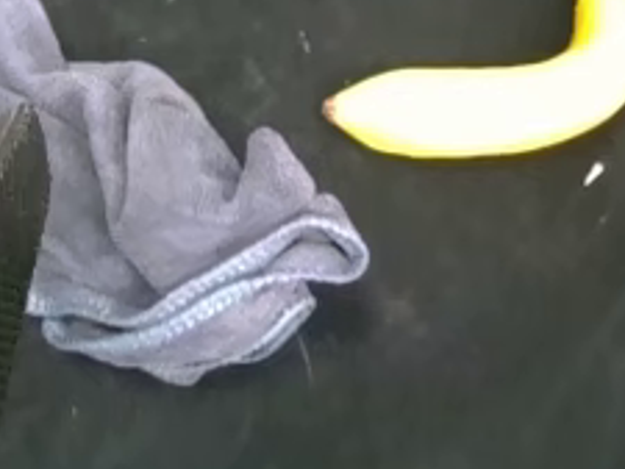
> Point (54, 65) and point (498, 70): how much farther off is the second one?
Depth-wise, point (498, 70) exceeds point (54, 65) by 0.086 m.
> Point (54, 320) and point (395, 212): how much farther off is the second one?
Depth-wise, point (395, 212) exceeds point (54, 320) by 0.073 m.
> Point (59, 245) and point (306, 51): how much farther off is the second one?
Depth-wise, point (306, 51) exceeds point (59, 245) by 0.092 m.
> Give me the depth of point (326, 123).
The estimated depth of point (326, 123) from the camera is 0.350 m.
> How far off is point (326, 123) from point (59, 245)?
The straight-line distance between point (59, 245) and point (326, 123) is 0.126 m.
